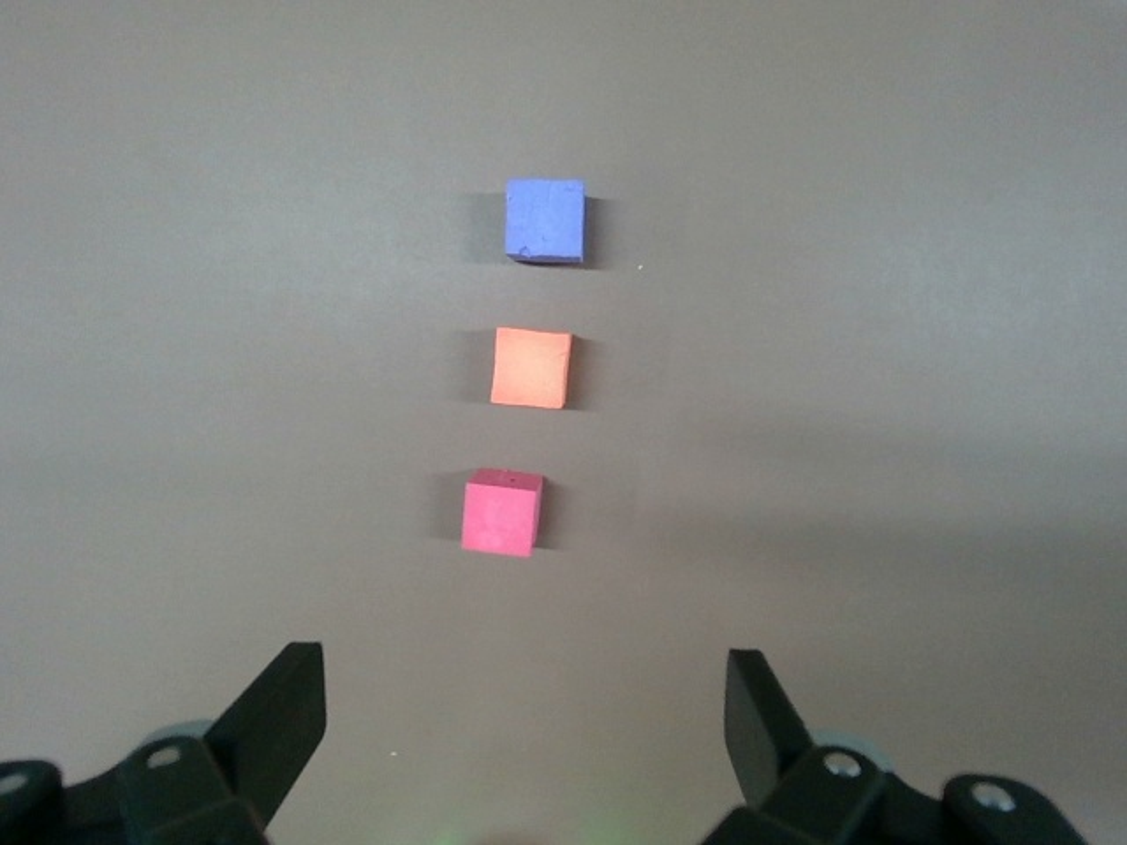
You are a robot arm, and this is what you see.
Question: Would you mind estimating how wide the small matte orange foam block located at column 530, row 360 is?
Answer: around 5.9 centimetres

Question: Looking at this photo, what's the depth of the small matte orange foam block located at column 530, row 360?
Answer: around 55.6 centimetres

